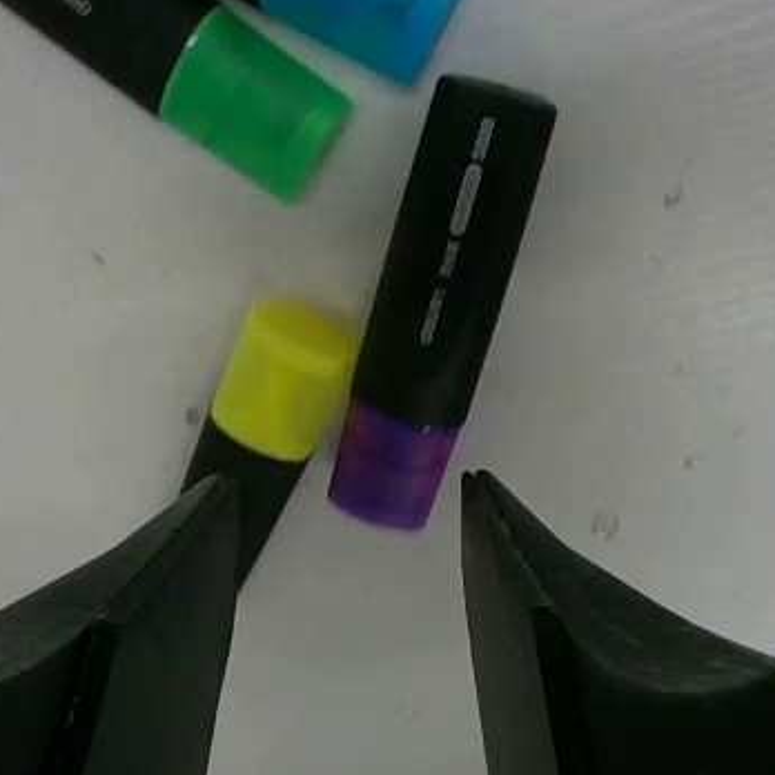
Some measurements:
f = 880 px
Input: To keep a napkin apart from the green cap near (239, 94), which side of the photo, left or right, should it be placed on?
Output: right
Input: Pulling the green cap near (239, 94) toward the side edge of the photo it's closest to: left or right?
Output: left
